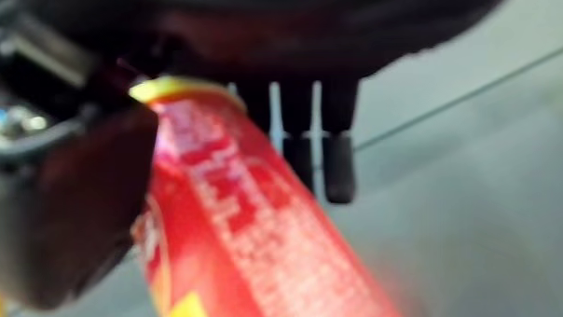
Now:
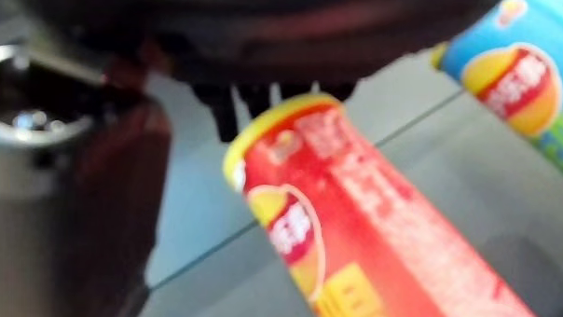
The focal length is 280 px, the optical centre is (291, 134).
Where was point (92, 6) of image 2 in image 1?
on the gripper
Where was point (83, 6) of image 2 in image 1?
on the gripper
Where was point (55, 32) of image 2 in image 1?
on the gripper
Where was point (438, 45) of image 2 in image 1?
on the gripper
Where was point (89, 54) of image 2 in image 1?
on the gripper
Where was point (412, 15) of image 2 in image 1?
on the gripper
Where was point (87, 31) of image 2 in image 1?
on the gripper
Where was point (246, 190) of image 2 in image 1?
moved
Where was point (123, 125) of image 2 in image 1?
on the gripper
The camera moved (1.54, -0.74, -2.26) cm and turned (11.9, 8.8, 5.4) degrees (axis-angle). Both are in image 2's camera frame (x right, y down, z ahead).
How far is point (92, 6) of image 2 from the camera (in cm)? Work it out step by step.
Same point in image 1: it moves with the camera, so can't triangulate
Depth by eye ≈ 5.0 cm
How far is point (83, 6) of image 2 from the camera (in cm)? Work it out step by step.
Same point in image 1: it moves with the camera, so can't triangulate
Depth by eye ≈ 5.0 cm
